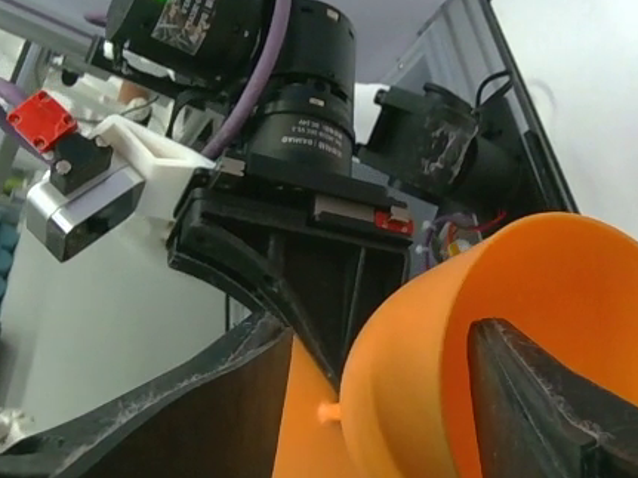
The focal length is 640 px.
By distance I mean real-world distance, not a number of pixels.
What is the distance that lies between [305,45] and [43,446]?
10.67 inches

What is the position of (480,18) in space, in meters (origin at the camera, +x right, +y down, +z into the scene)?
(0.178, -0.243, 0.686)

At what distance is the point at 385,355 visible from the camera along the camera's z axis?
0.522 feet

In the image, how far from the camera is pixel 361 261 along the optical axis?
0.291 meters

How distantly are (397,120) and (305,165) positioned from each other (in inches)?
9.06

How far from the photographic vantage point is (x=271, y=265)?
27.3 cm

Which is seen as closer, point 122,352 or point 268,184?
point 268,184

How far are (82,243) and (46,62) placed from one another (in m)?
0.787

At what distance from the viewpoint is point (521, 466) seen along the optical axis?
3.45 inches

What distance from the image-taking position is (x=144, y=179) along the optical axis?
0.907ft

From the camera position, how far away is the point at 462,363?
0.148 metres

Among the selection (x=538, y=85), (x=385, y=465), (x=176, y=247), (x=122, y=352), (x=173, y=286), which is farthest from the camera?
(x=173, y=286)

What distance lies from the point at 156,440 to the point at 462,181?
18.76 inches

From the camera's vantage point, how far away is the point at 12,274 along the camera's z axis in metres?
2.504

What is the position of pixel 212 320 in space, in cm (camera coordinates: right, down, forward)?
(-45.2, 35.2, 282.9)

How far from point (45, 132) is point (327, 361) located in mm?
146

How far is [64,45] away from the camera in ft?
2.387

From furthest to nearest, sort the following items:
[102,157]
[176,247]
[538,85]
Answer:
[538,85]
[176,247]
[102,157]

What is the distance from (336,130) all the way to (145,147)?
0.284 feet

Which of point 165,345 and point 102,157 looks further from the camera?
point 165,345

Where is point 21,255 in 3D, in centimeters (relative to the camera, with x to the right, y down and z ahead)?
(-112.4, 6.2, 255.9)

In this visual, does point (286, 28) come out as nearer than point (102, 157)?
No

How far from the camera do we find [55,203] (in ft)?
0.859
